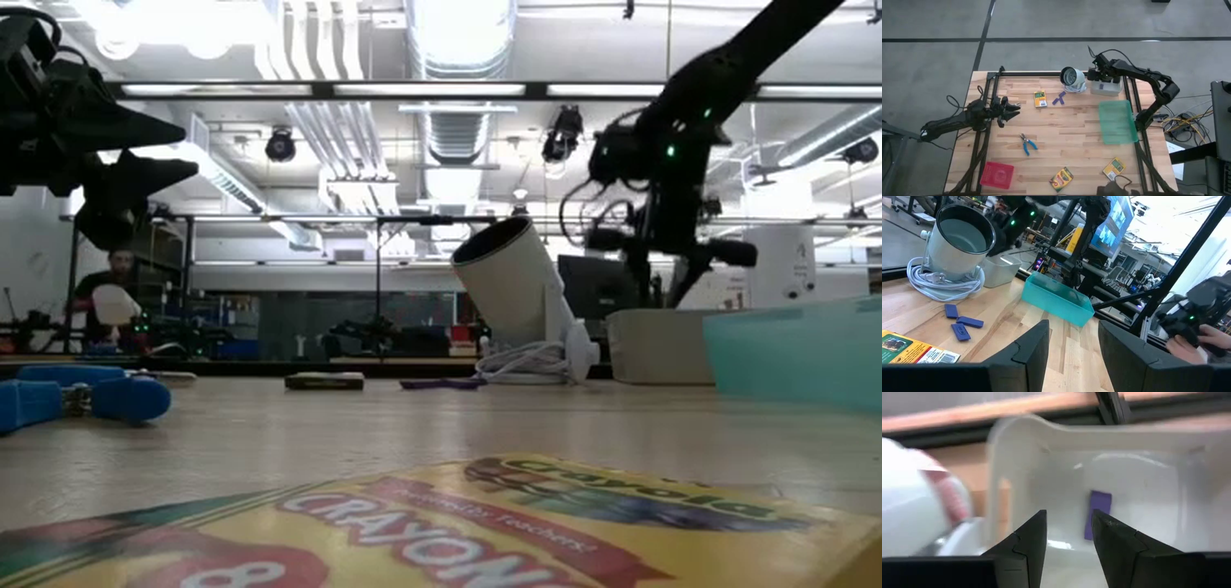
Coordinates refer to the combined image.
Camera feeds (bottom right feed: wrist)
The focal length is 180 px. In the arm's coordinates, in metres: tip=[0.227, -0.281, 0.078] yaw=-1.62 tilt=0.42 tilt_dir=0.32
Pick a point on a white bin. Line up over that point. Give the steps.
White bin: at (1111, 463)
Where the gripper would land: (1077, 509)
Error right in the image ≈ 0.034 m
Error up in the image ≈ 0.046 m
Image right, in the arm's axes = (cos(yaw), sin(yaw)) = (cos(-1.62), sin(-1.62)) = (-0.049, -0.999)
Image up, in the arm's axes = (-sin(yaw), cos(yaw)) = (0.999, -0.049)
Move = error right · image right + error up · image up = 0.034 · (-0.049, -0.999) + 0.046 · (0.999, -0.049) = (0.044, -0.036) m
New position = tip + move = (0.227, -0.281) + (0.044, -0.036) = (0.271, -0.317) m
Distance to move = √(0.044² + (-0.036)²) = 0.057 m
Lined up before moving (within 0.02 m)? 0.057 ≥ 0.02, so no
